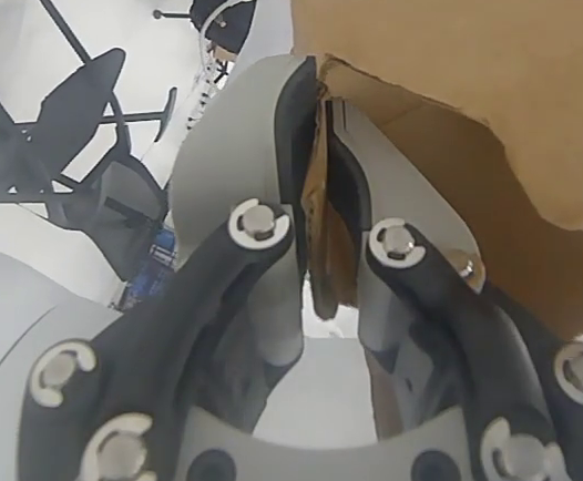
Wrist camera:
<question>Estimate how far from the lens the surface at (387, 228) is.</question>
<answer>around 9.3 centimetres</answer>
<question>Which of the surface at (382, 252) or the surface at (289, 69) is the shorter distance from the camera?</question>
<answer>the surface at (382, 252)</answer>
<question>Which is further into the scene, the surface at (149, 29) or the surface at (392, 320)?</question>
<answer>the surface at (149, 29)</answer>
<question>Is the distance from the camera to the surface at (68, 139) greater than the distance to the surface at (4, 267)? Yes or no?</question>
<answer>yes</answer>
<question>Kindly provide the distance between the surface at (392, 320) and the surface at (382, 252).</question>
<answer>around 1.1 centimetres</answer>
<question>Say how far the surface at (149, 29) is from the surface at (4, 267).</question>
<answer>around 279.7 centimetres</answer>
